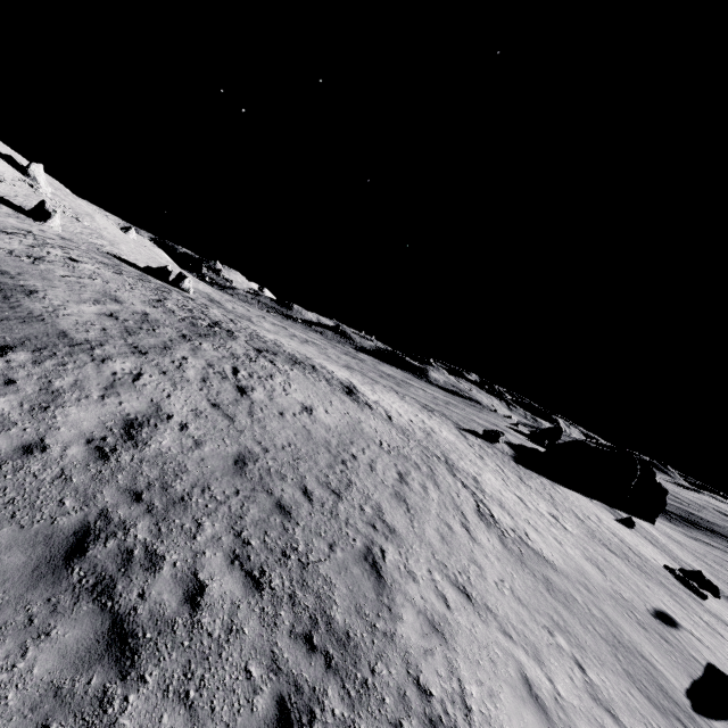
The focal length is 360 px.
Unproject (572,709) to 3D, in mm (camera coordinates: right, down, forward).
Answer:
(4534, 7499, 7906)

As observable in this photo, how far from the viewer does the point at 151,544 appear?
623 centimetres

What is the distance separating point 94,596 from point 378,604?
4.97m

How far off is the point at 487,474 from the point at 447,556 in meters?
13.7

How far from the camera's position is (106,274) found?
2250 cm

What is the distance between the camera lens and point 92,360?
10305mm

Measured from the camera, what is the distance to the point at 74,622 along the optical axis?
472cm

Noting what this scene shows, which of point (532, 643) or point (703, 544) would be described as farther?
point (703, 544)

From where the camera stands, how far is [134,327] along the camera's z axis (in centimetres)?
1489

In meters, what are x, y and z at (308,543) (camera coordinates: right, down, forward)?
(-1.22, 3.97, 8.07)

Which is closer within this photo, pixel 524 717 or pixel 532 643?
pixel 524 717

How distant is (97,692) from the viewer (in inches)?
166

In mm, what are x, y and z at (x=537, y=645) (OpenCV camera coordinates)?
(4479, 7269, 9398)

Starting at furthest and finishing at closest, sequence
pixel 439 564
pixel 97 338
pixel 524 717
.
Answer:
pixel 97 338, pixel 439 564, pixel 524 717

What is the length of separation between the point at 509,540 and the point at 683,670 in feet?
23.2

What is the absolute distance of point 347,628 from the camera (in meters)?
6.58

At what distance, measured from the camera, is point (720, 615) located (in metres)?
25.8

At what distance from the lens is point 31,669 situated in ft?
13.6

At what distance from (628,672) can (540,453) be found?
1890 inches

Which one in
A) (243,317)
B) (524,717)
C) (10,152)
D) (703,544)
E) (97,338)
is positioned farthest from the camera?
(703,544)

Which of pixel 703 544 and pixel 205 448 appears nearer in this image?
pixel 205 448

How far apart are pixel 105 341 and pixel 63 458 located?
6.20 m

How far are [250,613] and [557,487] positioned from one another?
36220 mm
